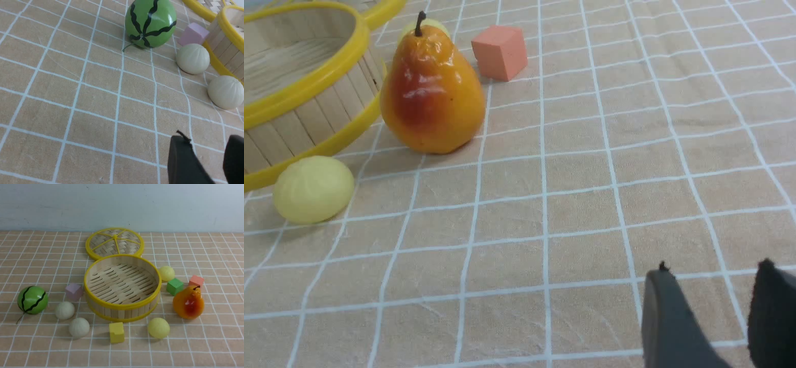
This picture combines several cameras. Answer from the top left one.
What distance is the lilac cube at pixel (194, 33) from the camera at?
Answer:
15.2 in
Distance of the round bamboo-slat steamer basket at pixel (230, 59) from the lens?
Answer:
15.0 in
please estimate depth for the point at (8, 86)
Answer:
8.0 in
how far away is the point at (184, 8) from the camera in this shot
Answer:
20.9 in
